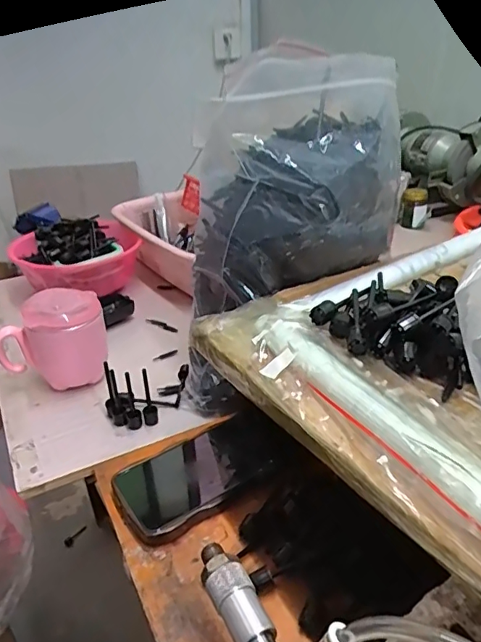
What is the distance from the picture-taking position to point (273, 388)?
1.058 ft

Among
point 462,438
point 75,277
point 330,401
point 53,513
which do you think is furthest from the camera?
point 53,513

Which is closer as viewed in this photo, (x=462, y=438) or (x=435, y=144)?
(x=462, y=438)

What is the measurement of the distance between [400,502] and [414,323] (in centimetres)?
12.5

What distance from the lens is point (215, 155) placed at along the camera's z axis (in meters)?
0.447

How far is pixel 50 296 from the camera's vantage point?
0.538 m

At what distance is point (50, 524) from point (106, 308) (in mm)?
822

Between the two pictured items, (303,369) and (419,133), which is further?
(419,133)

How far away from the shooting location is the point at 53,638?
1.069 metres

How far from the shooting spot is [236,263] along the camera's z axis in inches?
18.06

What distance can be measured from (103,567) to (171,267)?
0.781 meters

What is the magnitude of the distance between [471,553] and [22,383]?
499mm

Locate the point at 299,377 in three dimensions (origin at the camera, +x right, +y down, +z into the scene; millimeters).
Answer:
(37, 36, 319)

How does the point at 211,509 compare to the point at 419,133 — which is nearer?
the point at 211,509

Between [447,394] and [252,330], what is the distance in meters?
0.137

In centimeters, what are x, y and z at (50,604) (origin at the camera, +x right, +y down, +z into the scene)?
(-41.7, 62.2, 110.6)

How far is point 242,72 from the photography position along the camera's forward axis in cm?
39.8

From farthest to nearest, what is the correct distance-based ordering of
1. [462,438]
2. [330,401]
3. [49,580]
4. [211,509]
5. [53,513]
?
[53,513] → [49,580] → [211,509] → [330,401] → [462,438]

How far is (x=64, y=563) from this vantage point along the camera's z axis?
1.176 metres

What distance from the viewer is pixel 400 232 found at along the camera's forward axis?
3.177 feet

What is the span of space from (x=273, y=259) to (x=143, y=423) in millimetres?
209

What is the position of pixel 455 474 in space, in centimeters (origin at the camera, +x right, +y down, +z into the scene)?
(9.8, 7.0, 23.0)

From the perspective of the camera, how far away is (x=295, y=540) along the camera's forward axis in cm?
36.1
